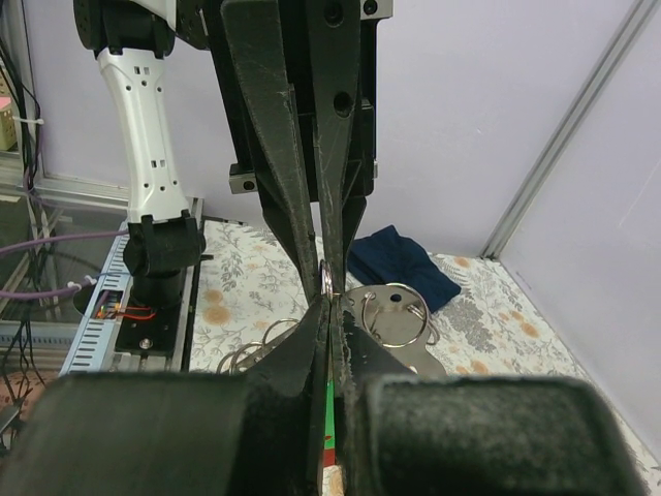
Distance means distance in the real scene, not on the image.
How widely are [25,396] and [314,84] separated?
479 mm

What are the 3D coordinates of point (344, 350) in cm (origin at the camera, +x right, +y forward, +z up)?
(0.2, 9.3, -2.2)

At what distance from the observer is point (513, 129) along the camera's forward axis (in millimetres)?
866

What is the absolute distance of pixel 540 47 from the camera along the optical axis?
770mm

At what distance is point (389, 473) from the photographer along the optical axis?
0.030 metres

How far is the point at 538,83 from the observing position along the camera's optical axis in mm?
814

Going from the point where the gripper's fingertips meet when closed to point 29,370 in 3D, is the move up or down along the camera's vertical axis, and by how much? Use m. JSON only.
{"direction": "down", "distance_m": 0.115}

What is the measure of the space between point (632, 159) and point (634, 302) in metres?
0.262

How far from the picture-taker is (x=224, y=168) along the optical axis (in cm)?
80.3

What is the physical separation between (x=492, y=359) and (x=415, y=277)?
0.642 ft

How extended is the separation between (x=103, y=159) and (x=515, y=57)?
80.7 cm

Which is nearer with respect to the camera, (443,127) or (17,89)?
(17,89)

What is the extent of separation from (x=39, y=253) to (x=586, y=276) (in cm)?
97.0

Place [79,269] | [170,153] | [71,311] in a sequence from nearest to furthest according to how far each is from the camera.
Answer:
[170,153]
[71,311]
[79,269]

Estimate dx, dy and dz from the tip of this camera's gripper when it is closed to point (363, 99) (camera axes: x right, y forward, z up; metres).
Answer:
(0.015, 0.044, 0.092)

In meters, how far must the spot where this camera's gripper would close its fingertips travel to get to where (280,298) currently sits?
0.529

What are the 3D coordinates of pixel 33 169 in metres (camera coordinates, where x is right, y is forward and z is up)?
(-0.530, 0.704, 0.146)

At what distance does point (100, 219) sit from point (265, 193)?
65.1 cm

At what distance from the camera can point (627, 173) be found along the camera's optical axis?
0.743 m

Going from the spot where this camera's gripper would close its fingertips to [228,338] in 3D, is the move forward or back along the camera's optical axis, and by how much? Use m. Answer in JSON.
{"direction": "forward", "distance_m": 0.420}

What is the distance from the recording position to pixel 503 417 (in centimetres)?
3.2

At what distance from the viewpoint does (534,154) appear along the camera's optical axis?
35.89 inches

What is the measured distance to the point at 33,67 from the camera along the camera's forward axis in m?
0.636

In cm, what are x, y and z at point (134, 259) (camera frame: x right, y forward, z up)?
(-24.5, 49.5, -0.9)

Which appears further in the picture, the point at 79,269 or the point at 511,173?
the point at 511,173

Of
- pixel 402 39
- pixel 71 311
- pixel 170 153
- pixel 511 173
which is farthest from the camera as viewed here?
pixel 511 173

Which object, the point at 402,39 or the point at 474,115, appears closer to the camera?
the point at 402,39
